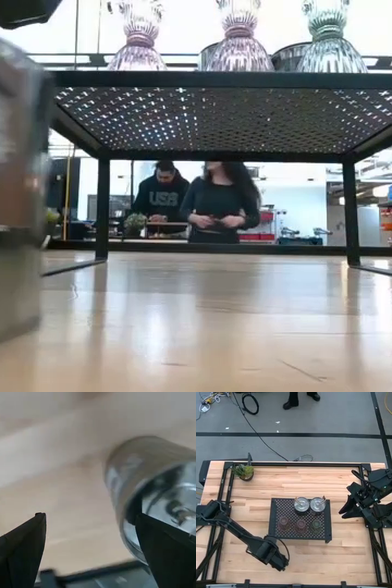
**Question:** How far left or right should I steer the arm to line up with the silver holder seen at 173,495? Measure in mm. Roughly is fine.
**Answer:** right: 48 millimetres

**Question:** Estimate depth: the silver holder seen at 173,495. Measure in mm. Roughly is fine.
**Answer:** about 105 millimetres

